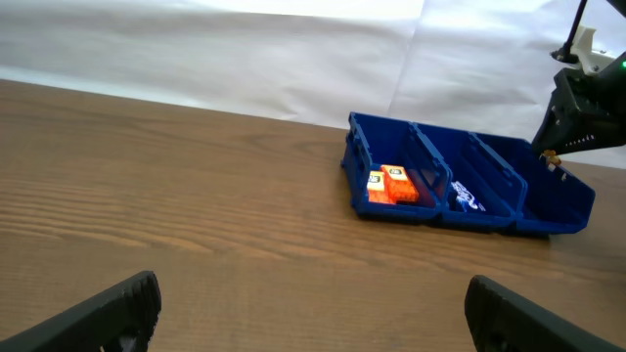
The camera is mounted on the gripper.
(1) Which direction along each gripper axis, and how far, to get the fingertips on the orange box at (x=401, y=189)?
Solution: 10.2 centimeters to the right; 11.8 centimeters down; 28.7 centimeters forward
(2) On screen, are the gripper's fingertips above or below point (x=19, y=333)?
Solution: above
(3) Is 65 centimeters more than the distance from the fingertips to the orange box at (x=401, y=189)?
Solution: yes
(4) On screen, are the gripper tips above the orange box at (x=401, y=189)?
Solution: no
